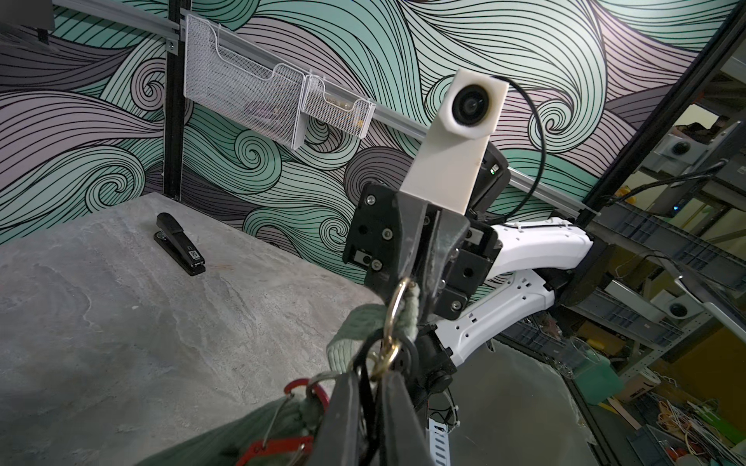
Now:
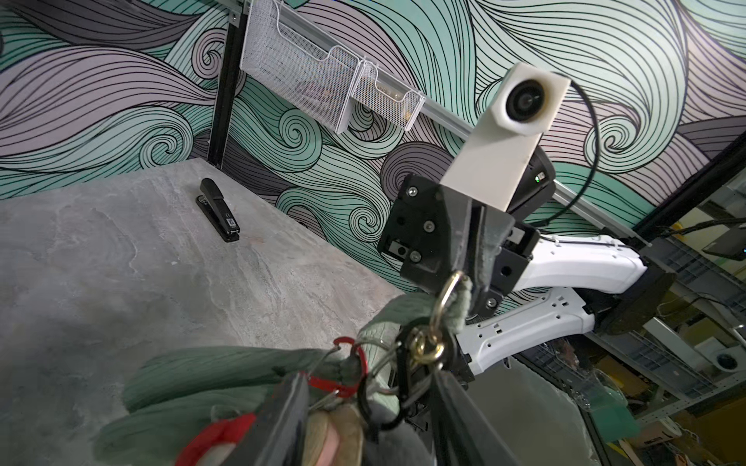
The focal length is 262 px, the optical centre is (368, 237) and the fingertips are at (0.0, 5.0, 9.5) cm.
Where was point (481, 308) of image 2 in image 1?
[439, 311]
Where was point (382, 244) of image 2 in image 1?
[347, 255]
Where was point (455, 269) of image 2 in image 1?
[402, 277]
